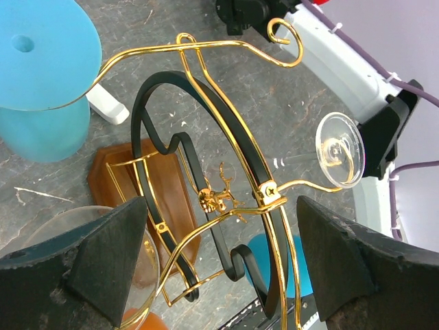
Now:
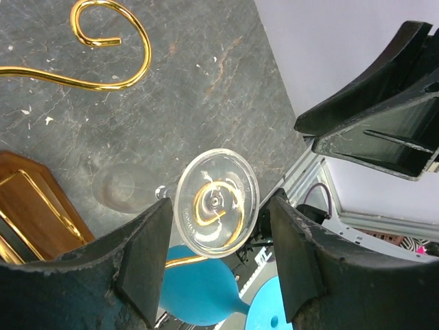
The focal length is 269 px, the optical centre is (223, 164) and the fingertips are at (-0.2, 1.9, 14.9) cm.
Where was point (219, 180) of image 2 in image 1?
[338, 136]
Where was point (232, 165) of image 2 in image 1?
[346, 127]
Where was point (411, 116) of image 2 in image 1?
out of view
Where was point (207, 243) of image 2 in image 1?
[334, 177]
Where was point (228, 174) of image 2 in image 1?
[344, 135]
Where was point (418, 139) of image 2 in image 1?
out of view
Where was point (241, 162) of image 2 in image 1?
[351, 126]
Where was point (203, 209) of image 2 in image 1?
[329, 154]
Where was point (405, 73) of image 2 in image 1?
out of view
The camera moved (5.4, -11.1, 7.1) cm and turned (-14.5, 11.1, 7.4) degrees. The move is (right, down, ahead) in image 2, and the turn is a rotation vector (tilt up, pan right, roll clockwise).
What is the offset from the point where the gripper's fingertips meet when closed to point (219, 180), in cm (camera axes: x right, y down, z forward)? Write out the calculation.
Same point in image 1: (338, 136)
Lens distortion: small
With the camera's turn undone = (338, 136) rotated by (14.5, -11.1, -7.4) degrees = (277, 56)
Parallax in y = 56 - 180 = -124 px
Pixels from centre = 56 - 164 = -108 px
Depth = (focal length * move down - pixels from centre * move ahead) / parallax = (269 * (-11.1) - (-108) * 7.1) / (-124) = (-2985.9 - (-766.8)) / (-124) = -2219.1 / (-124) = 17.9 cm
Right of the camera = (x - centre x) * depth / focal length = (219 - 223) * 17.9 / 269 = -0.3 cm
Down from the camera = (y - centre y) * depth / focal length = (180 - 164) * 17.9 / 269 = 1.1 cm
From the fingertips = (right, down, depth) - fingertips = (-0.3, 1.1, 17.9) - (-0.2, 1.9, 14.9) = (-0.1, -0.8, 3.0) cm
Between the fingers? no
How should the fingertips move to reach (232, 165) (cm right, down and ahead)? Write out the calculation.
Same point in image 1: (346, 127)
Lens distortion: small
With the camera's turn undone = (346, 127) rotated by (14.5, -11.1, -7.4) degrees = (284, 46)
Parallax in y = 46 - 165 = -119 px
Pixels from centre = 46 - 164 = -118 px
Depth = (focal length * move down - pixels from centre * move ahead) / parallax = (269 * (-11.1) - (-118) * 7.1) / (-119) = (-2985.9 - (-837.8)) / (-119) = -2148.1 / (-119) = 18.1 cm
Right of the camera = (x - centre x) * depth / focal length = (232 - 223) * 18.1 / 269 = 0.6 cm
Down from the camera = (y - centre y) * depth / focal length = (165 - 164) * 18.1 / 269 = 0.1 cm
From the fingertips = (right, down, depth) - fingertips = (0.6, 0.1, 18.1) - (-0.2, 1.9, 14.9) = (0.8, -1.8, 3.2) cm
Between the fingers? no
